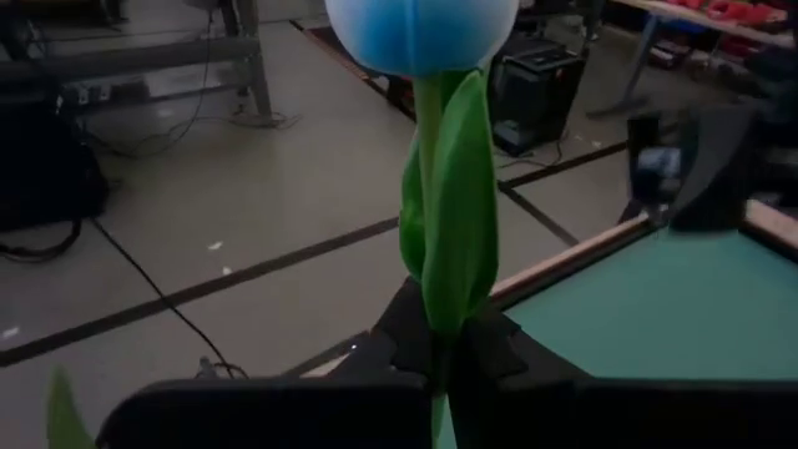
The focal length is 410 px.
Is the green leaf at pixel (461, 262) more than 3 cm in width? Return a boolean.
False

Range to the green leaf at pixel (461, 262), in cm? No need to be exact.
Estimated at 8 cm.

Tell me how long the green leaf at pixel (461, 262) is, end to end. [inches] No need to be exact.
That's around 2 in.

